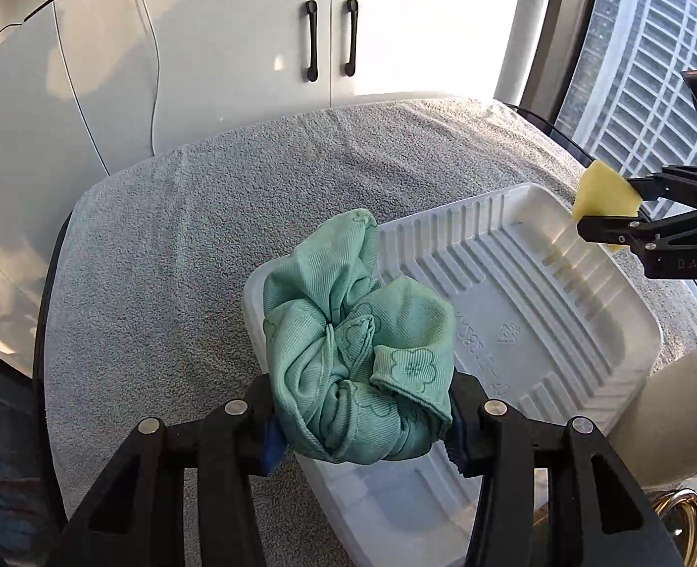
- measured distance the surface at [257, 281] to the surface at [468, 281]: 145mm
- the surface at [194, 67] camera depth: 297mm
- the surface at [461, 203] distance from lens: 216mm
